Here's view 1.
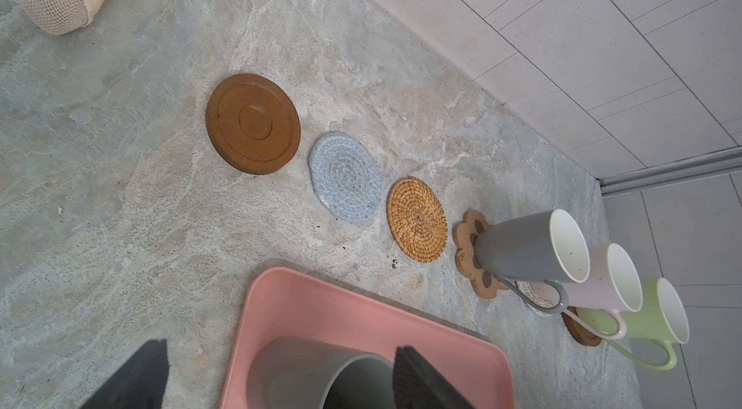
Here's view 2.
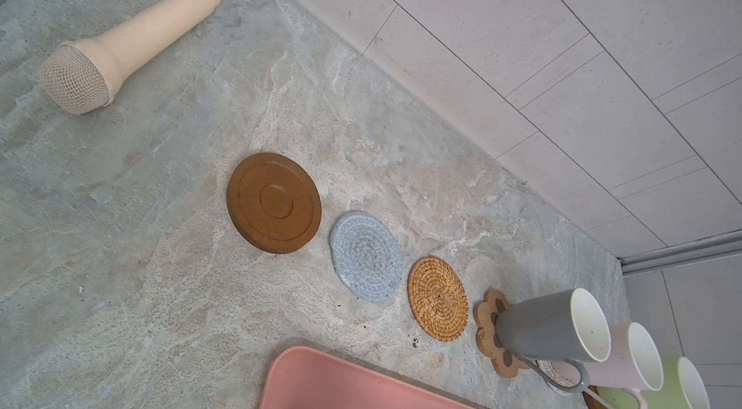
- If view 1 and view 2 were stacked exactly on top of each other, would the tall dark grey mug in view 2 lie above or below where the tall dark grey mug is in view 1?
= below
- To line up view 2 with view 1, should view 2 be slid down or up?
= up
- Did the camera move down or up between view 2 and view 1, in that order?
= down
